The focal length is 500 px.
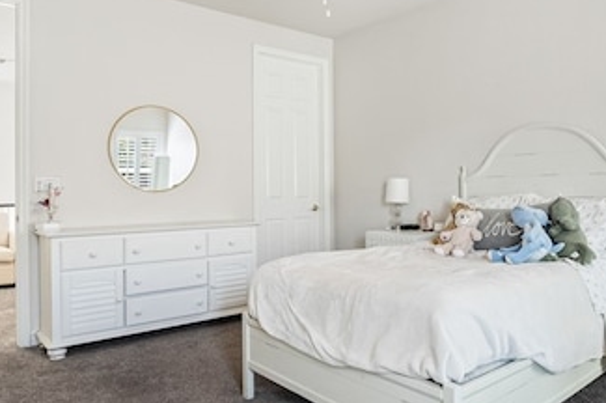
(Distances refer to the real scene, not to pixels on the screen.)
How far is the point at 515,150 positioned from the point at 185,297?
2.78 meters

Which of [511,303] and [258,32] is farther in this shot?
[258,32]

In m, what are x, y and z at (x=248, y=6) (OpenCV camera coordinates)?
(-0.42, -1.71, 4.59)

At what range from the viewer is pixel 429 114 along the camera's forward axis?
4.29 metres

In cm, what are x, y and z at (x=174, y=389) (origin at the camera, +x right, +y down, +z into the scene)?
(-69, 106, 303)

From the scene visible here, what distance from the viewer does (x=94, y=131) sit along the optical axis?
4.28 metres

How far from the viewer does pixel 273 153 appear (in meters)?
5.11

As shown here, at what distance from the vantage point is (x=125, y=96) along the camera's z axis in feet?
14.5

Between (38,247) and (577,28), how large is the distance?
4.11 m

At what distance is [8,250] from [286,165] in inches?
148

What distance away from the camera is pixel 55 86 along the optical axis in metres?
4.14

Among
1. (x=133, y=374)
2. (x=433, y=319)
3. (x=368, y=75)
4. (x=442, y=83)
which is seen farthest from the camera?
(x=368, y=75)

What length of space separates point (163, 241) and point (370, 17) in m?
2.70

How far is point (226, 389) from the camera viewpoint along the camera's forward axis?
2.97 metres

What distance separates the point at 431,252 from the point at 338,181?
247 cm

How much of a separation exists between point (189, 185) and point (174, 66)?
103cm

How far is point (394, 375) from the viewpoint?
185 cm

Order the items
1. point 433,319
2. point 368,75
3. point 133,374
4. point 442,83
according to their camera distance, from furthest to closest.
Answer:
point 368,75
point 442,83
point 133,374
point 433,319

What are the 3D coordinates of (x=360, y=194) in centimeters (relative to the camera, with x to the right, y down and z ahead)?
(63, -7, 511)

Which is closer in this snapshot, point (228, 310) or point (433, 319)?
point (433, 319)

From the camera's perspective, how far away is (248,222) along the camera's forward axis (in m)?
4.45

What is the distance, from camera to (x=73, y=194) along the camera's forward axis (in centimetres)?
421

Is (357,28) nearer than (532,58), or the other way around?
(532,58)
